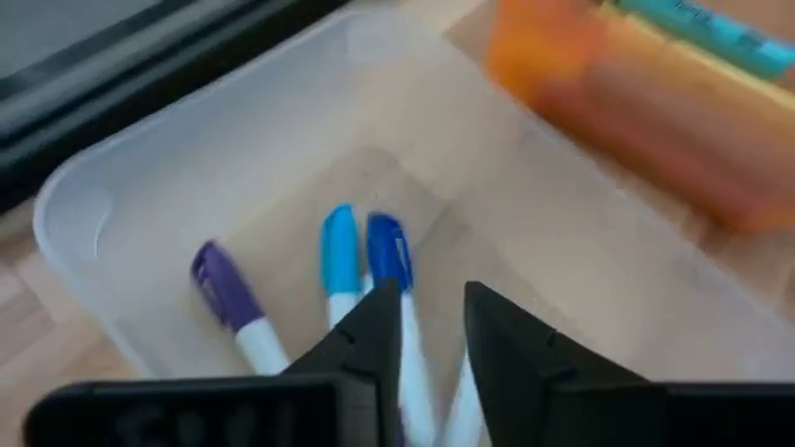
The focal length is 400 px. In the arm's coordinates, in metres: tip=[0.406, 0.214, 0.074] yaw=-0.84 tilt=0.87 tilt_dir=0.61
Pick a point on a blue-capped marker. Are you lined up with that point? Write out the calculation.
Blue-capped marker: pixel (340, 271)
Spot straight below the gripper: (409, 342)
Gap right in the picture: about -0.027 m
Gap up in the picture: about 0.023 m
Picture right, in the arm's axes = (cos(yaw), sin(yaw)) = (cos(-0.84), sin(-0.84)) = (0.667, -0.745)
Picture up, in the arm's axes = (-sin(yaw), cos(yaw)) = (0.745, 0.667)
Move = gap right * picture right + gap up * picture up = -0.027 * (0.667, -0.745) + 0.023 * (0.745, 0.667) = (-0.001, 0.035) m
Goal = tip + move = (0.406, 0.214) + (-0.001, 0.035) = (0.405, 0.249) m
Length of the move = sqrt((-0.001)^2 + 0.035^2) = 0.035 m
Lined up (within 0.02 m)? 0.035 >= 0.02, so no
